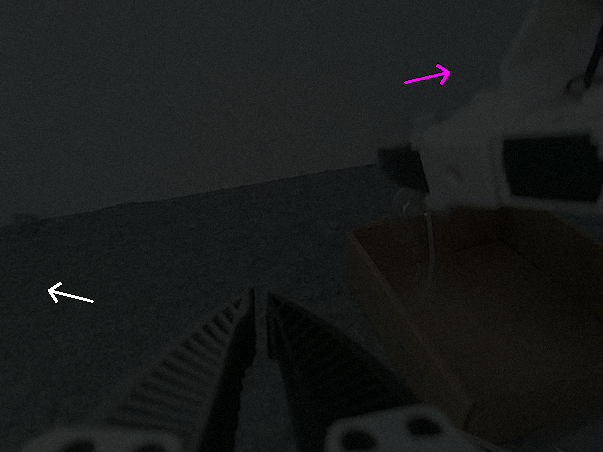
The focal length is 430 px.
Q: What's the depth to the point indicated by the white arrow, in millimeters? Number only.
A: 305
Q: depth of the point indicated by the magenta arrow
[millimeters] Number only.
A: 430
